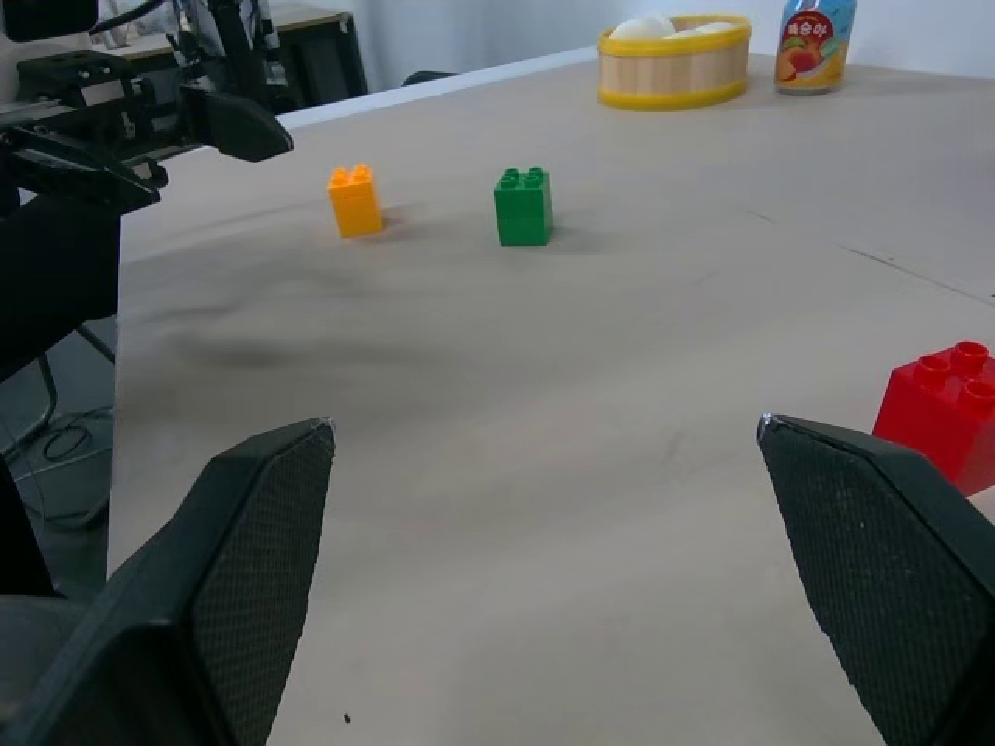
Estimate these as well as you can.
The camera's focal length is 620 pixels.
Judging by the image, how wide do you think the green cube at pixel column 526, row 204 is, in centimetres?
roughly 3.5 centimetres
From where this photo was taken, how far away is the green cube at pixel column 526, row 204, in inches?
roughly 14.7 inches
